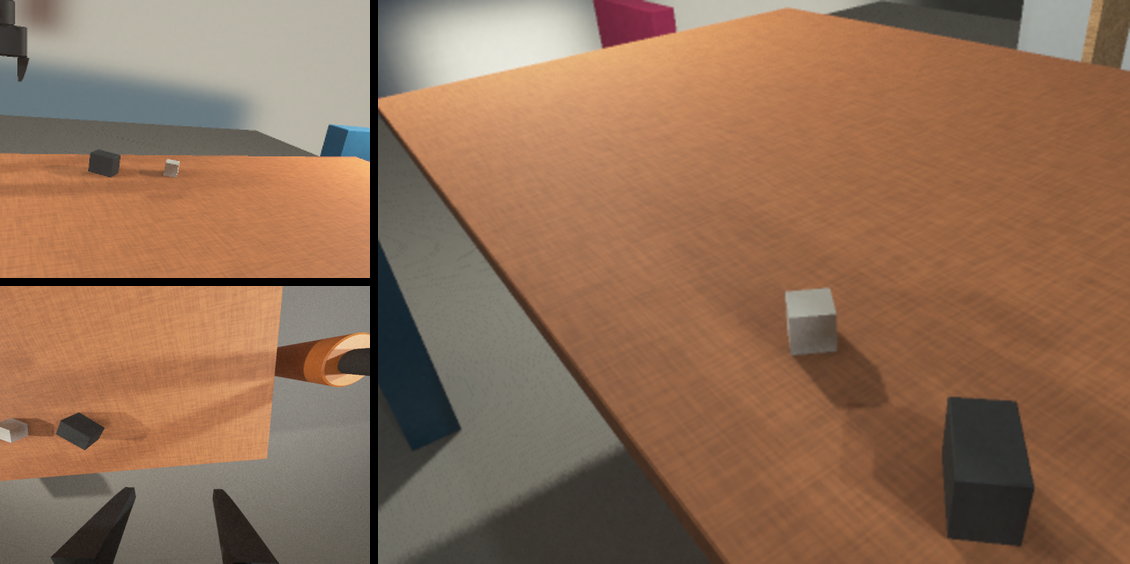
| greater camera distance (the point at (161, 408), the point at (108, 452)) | the point at (108, 452) |
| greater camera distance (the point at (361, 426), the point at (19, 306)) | the point at (361, 426) |
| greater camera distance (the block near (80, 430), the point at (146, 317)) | the block near (80, 430) |
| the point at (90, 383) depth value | 318 millimetres |
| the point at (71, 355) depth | 296 millimetres |
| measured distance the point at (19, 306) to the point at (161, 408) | 327 millimetres |
